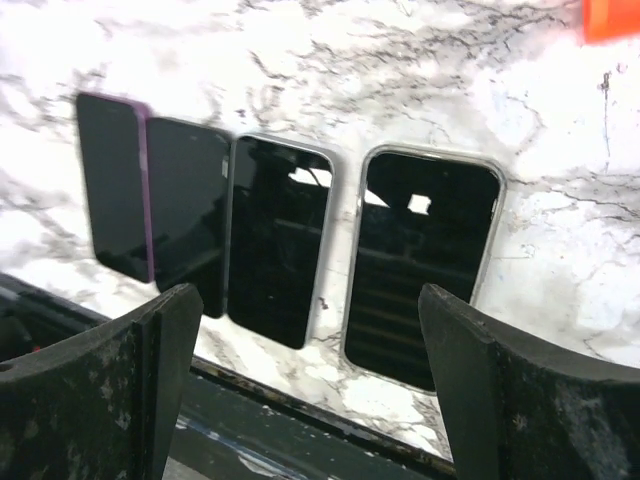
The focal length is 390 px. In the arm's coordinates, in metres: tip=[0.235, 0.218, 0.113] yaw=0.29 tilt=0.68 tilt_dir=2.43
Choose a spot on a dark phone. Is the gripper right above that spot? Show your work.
Dark phone: pixel (278, 182)
Where the gripper would land: (376, 230)
Offset right in the image ≈ -0.063 m
Offset up in the image ≈ 0.025 m
Image right, in the arm's axes = (cos(yaw), sin(yaw)) = (cos(0.29), sin(0.29)) = (0.958, 0.286)
Image up, in the arm's axes = (-sin(yaw), cos(yaw)) = (-0.286, 0.958)
Move = offset right * image right + offset up * image up = -0.063 * (0.958, 0.286) + 0.025 * (-0.286, 0.958) = (-0.068, 0.006) m
Target = tip + move = (0.235, 0.218) + (-0.068, 0.006) = (0.167, 0.224) m
Distance to move = sqrt((-0.068)^2 + 0.006^2) = 0.068 m
Lined up (within 0.02 m)? 0.068 >= 0.02, so no
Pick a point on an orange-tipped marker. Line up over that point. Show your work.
Orange-tipped marker: pixel (610, 19)
Where the gripper would land: (376, 230)
Offset right in the image ≈ 0.096 m
Offset up in the image ≈ 0.100 m
Image right, in the arm's axes = (cos(yaw), sin(yaw)) = (cos(0.29), sin(0.29)) = (0.958, 0.286)
Image up, in the arm's axes = (-sin(yaw), cos(yaw)) = (-0.286, 0.958)
Move = offset right * image right + offset up * image up = 0.096 * (0.958, 0.286) + 0.100 * (-0.286, 0.958) = (0.063, 0.123) m
Target = tip + move = (0.235, 0.218) + (0.063, 0.123) = (0.298, 0.341) m
Distance to move = sqrt(0.063^2 + 0.123^2) = 0.138 m
Lined up to begin with (within 0.02 m)? 0.138 >= 0.02, so no
